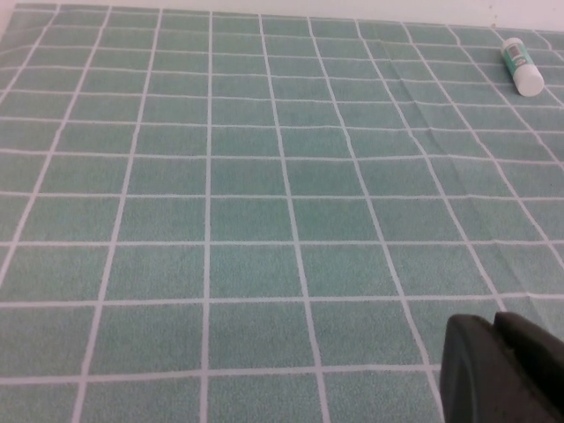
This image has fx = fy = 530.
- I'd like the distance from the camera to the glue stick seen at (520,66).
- Approx. 0.471 m.
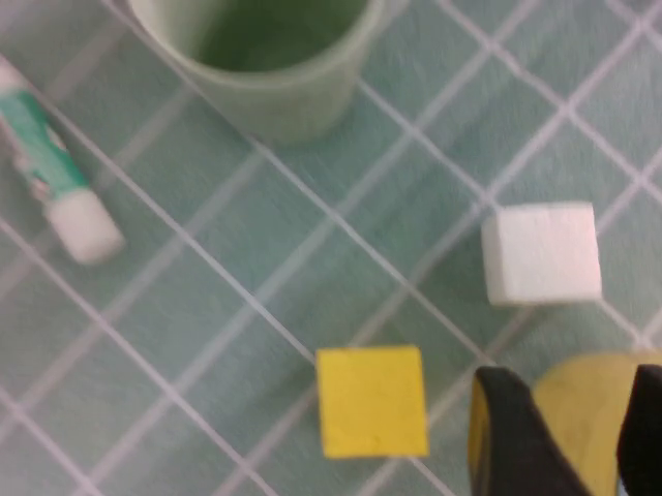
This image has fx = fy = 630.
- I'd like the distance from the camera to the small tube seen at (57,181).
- Approx. 0.267 m.
